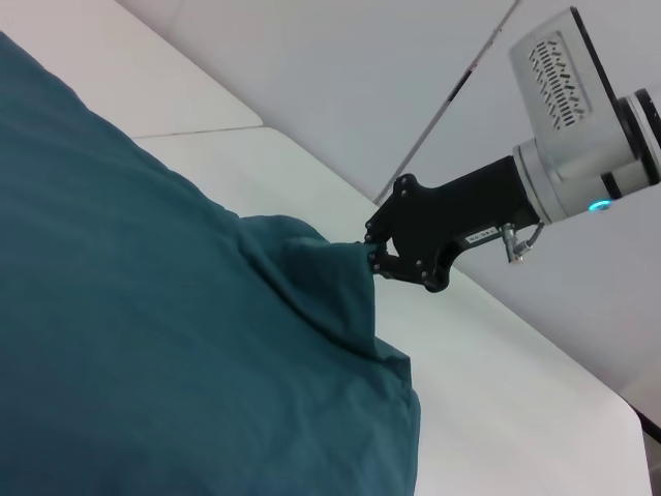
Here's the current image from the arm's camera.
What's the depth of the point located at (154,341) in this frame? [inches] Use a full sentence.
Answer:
From the viewpoint of this photo, the point located at (154,341) is 15.2 in away.
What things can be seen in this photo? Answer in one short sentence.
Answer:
A piece of fabric, a robot arm with a gripper, a table and a plain wall are in view.
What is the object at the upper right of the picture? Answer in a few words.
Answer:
Part of a robot arm with a gripper
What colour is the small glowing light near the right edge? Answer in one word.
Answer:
Blue
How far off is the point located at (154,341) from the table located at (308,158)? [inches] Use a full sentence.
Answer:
The distance from the table located at (308,158) to the point located at (154,341) is 19.1 in.
